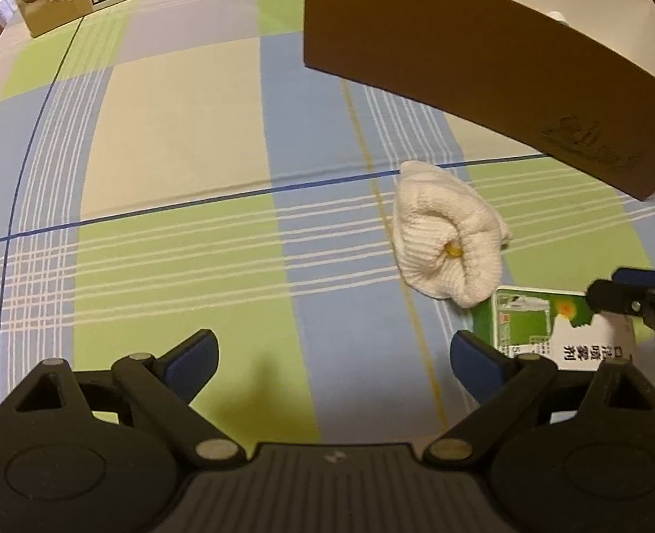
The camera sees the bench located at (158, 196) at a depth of 10 inches.
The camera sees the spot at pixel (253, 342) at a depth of 9 inches.
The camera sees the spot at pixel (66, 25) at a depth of 13 inches.
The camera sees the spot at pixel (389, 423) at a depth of 8 inches.
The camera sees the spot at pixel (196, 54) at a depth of 12 inches.
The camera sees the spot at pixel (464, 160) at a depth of 11 inches.
